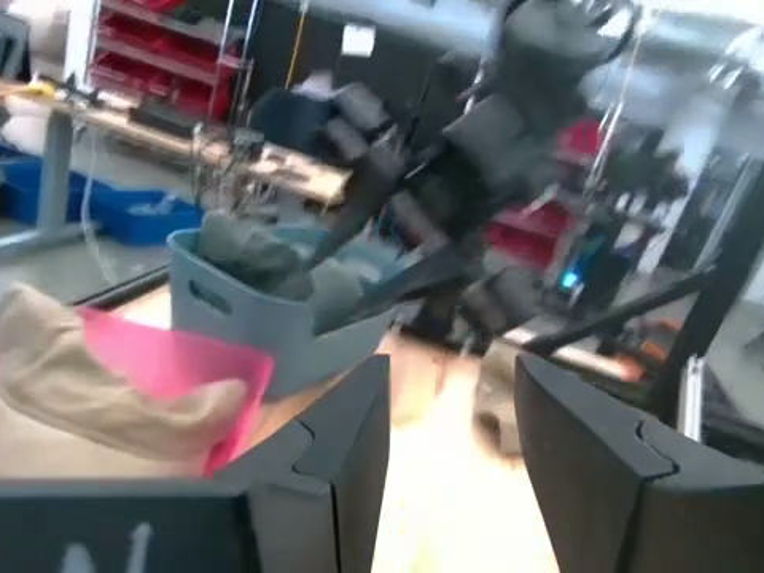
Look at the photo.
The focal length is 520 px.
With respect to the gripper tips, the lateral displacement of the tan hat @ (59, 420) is 7.8 in to the left.
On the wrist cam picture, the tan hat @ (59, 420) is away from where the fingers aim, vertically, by 4.1 in down.
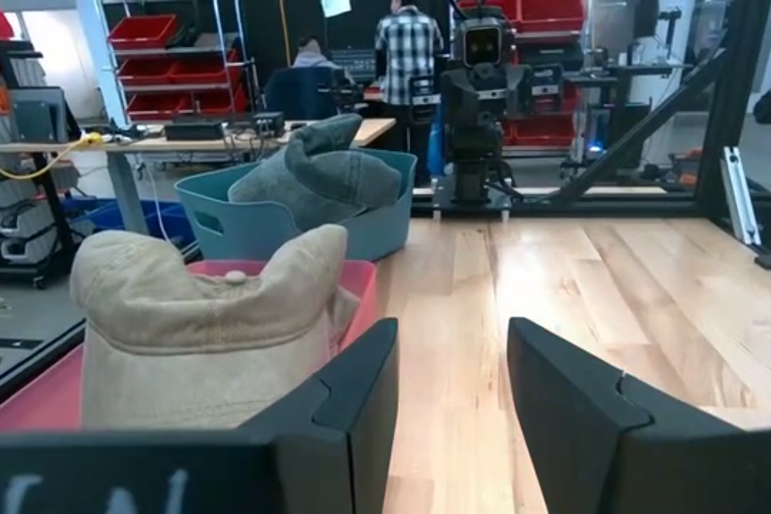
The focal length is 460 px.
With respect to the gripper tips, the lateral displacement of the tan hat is 5.2 in to the left.
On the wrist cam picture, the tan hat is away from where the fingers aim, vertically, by 3.2 in down.
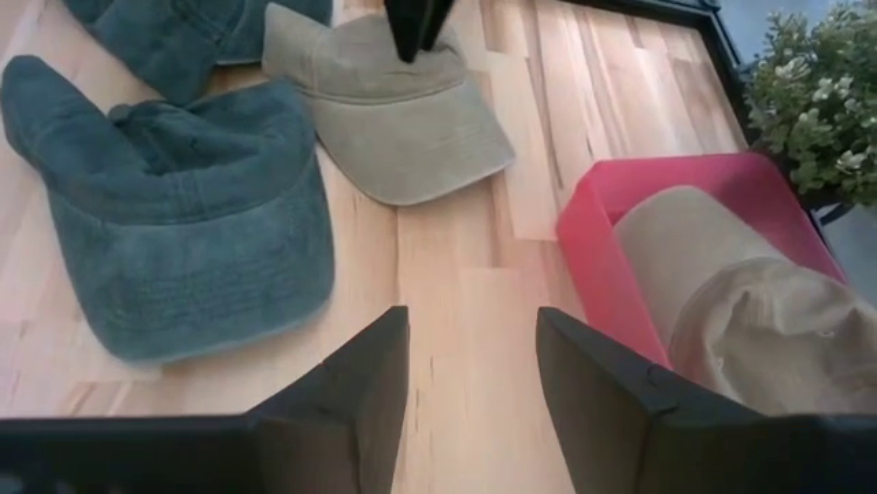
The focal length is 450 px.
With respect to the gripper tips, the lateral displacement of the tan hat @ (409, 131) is 1.2 in to the left.
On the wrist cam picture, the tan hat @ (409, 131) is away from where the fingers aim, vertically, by 0.9 in up.
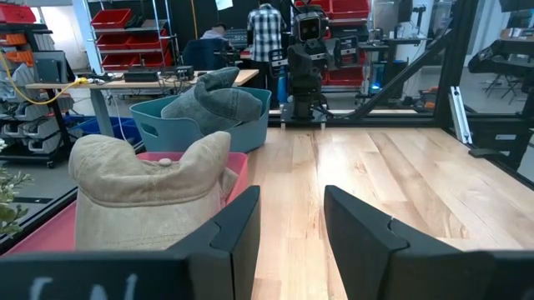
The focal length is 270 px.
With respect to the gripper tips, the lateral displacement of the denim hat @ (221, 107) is 4.2 in to the left.
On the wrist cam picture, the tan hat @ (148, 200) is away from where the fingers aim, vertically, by 3.2 in down.
